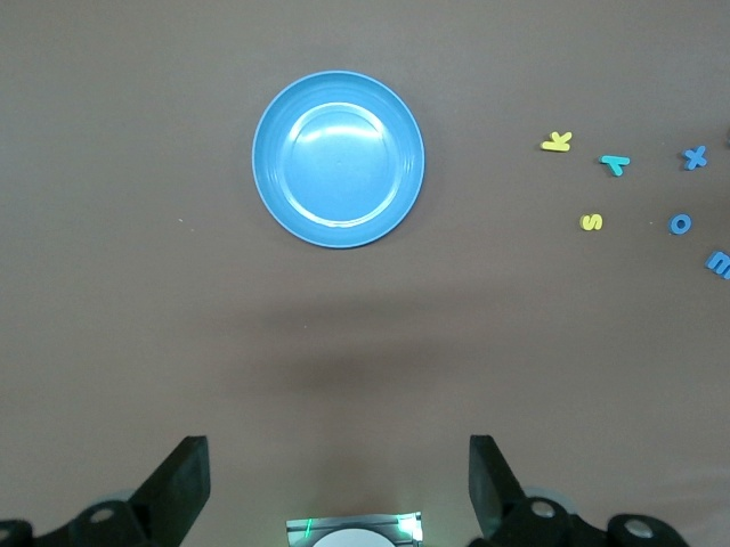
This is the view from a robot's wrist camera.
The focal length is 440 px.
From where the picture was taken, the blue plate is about 51.9 cm away.
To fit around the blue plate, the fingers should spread 19.6 cm.
